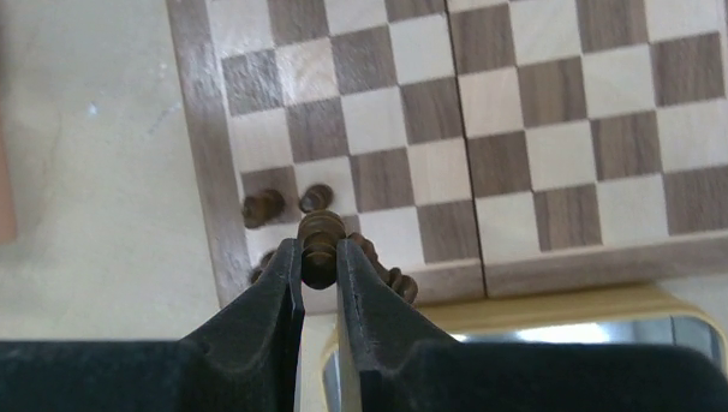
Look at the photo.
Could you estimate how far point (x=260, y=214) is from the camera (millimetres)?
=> The z-distance from the camera to point (x=260, y=214) is 258 mm.
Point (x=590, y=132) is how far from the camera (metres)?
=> The depth of point (x=590, y=132) is 0.256 m.
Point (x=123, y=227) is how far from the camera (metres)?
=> The z-distance from the camera to point (x=123, y=227) is 0.315 m.
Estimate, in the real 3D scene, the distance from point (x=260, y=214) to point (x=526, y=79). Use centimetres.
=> A straight line from point (x=260, y=214) to point (x=526, y=79) would be 14.5 cm long.
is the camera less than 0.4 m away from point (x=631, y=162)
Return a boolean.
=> True
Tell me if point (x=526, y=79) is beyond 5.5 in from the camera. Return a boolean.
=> True
